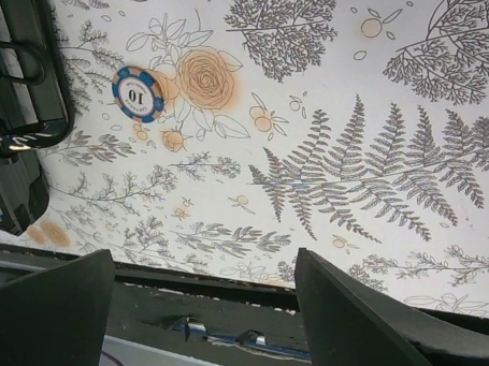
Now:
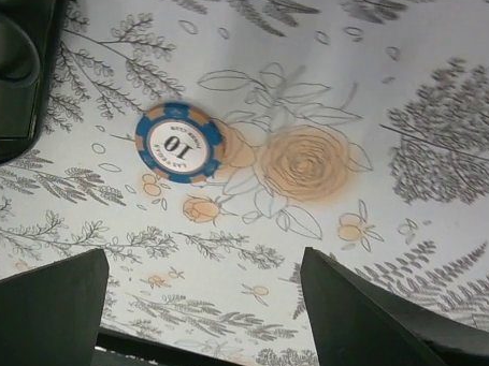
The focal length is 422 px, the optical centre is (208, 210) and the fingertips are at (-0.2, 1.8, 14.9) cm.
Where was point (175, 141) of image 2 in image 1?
[133, 93]
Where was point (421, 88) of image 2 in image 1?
out of view
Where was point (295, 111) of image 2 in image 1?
[178, 44]
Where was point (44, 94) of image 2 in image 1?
[66, 90]
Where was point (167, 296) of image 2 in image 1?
[192, 226]
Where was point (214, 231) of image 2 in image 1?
[188, 155]
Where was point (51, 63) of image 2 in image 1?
[61, 69]
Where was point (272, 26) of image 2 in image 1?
out of view
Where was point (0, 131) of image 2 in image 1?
[47, 116]
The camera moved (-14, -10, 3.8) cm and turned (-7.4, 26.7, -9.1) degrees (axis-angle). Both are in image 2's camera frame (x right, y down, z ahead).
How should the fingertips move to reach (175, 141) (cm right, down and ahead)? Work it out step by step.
Match in image 1: (133, 93)
Lens distortion: small
With the camera's turn undone = (133, 93) rotated by (7.4, -26.7, 9.1) degrees = (-85, -35)
Shift in x = -85 − 175 = -260 px
Pixels from centre = -85 − 208 = -293 px
Depth = (focal length × move right − pixels from centre × move ahead) ÷ shift = (422 × (-14) − (-293) × 3.8) ÷ (-260) = (-5908 − (-1113.4)) ÷ (-260) = -4794.6 ÷ (-260) = 18.4 cm
Right of the camera = (x − centre x) × depth ÷ focal length = (175 − 208) × 18.4 ÷ 422 = -1.4 cm
Down from the camera = (y − centre y) × depth ÷ focal length = (141 − 210) × 18.4 ÷ 422 = -3.0 cm
Offset = (right, down, depth) − fingertips = (-1.4, -3.0, 18.4) − (-0.2, 1.8, 14.9) = (-1.2, -4.8, 3.5) cm
Between the fingers? no
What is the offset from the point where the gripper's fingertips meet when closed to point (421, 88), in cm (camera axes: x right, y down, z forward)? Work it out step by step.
Match in image 1: out of view, so can't triangulate
Depth by eye ≈ 14.9 cm
Right of the camera = (x − centre x) × depth ÷ focal length = (421 − 208) × 14.9 ÷ 422 = 7.5 cm
Down from the camera = (y − centre y) × depth ÷ focal length = (88 − 210) × 14.9 ÷ 422 = -4.3 cm
Offset = (right, down, depth) − fingertips = (7.5, -4.3, 14.9) − (-0.2, 1.8, 14.9) = (7.7, -6.1, 0.0) cm
Between the fingers? no
